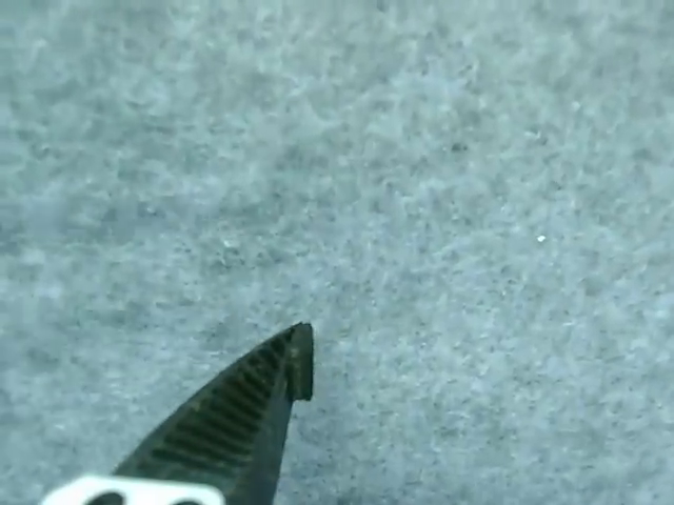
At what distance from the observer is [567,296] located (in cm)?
13.2

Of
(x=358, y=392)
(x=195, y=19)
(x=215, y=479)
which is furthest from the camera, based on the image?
(x=358, y=392)

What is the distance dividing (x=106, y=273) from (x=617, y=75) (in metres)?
0.14

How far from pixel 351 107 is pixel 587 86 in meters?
0.06

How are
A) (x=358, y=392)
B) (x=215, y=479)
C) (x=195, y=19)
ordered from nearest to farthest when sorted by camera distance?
(x=215, y=479) < (x=195, y=19) < (x=358, y=392)

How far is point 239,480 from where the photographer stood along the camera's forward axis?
0.253 feet

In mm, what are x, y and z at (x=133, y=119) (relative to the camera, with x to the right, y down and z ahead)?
(-52, -32, 114)

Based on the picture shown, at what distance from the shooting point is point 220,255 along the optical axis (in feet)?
0.40

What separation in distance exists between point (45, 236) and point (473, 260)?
0.11 meters

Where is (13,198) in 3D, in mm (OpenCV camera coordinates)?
(-81, -13, 115)

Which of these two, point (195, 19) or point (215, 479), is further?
point (195, 19)

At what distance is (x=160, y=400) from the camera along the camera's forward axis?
0.13 metres

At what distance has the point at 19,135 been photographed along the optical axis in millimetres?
113

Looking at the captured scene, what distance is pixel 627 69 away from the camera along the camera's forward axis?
0.401 ft

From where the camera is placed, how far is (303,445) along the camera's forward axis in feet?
0.44

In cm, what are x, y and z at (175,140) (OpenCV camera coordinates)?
(-4.2, -2.7, 11.6)

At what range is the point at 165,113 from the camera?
4.51 inches

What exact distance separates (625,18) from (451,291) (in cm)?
8.2

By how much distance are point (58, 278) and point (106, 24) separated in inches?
2.45

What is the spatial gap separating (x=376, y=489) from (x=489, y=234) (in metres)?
0.08

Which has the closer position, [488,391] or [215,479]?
[215,479]

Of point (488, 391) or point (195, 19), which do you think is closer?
point (195, 19)

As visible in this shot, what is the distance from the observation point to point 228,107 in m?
0.12
